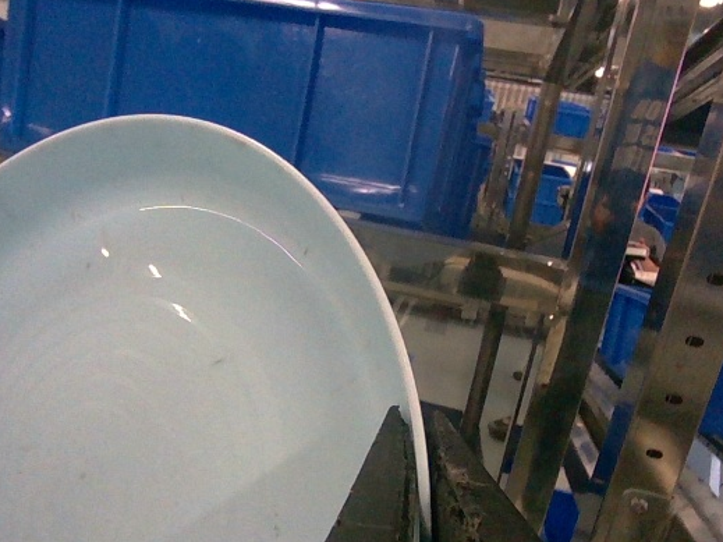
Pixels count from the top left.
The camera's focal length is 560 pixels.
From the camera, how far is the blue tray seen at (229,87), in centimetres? Somewhere near 51.4 centimetres.
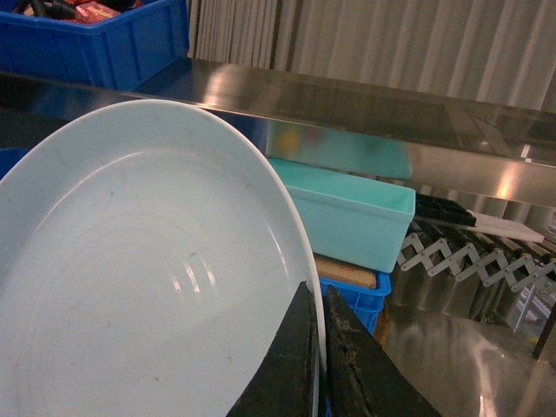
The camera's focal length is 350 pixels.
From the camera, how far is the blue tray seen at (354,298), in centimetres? Somewhere near 49.8 centimetres.
